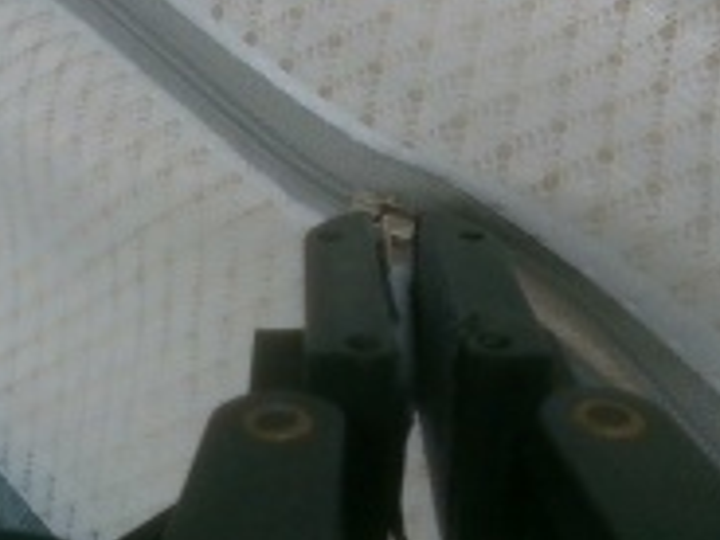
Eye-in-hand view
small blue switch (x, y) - Not visible
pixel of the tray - Not in frame
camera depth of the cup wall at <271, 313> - Can't see any cup wall
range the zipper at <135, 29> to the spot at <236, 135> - 0.031m
